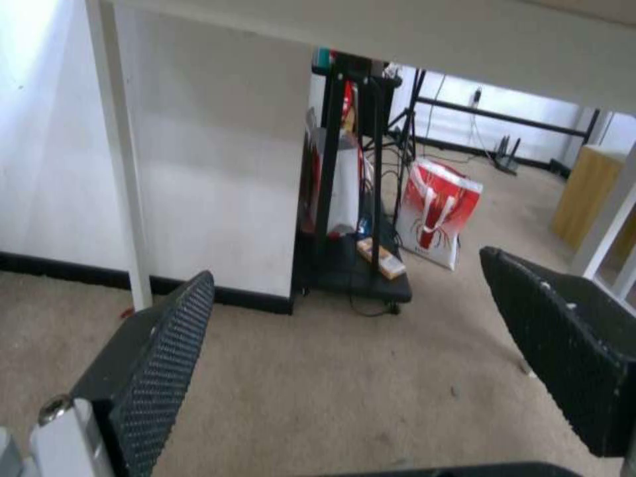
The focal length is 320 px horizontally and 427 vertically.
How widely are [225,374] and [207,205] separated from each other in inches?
13.73

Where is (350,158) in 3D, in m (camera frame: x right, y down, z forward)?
(0.108, -0.225, 1.114)

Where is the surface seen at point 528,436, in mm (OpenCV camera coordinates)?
(557, 383, 859)

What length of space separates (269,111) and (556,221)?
200.7 cm

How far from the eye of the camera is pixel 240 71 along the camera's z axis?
771 mm

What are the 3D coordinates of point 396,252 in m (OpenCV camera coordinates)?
(0.305, 0.023, 1.280)

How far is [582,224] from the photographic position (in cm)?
185.6

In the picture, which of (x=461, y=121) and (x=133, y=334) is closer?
(x=133, y=334)

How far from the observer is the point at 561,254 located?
176.0cm

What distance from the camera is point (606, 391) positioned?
2.65 inches

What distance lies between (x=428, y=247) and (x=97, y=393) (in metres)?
1.450

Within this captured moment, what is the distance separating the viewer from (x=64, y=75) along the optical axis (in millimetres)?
769

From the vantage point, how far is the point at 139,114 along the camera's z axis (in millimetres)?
802

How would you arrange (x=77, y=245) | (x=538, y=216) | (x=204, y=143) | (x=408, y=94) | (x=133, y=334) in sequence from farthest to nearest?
1. (x=408, y=94)
2. (x=538, y=216)
3. (x=77, y=245)
4. (x=204, y=143)
5. (x=133, y=334)

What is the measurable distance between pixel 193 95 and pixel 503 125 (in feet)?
9.676

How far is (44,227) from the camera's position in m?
0.921

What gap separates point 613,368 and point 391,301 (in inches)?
41.86

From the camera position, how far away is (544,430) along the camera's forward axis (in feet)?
2.906

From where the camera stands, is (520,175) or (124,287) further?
(520,175)

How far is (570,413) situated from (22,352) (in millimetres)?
1083

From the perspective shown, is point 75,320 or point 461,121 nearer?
point 75,320

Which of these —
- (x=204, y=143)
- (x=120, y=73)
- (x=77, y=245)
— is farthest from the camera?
(x=77, y=245)

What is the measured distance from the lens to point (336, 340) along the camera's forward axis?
100.2cm
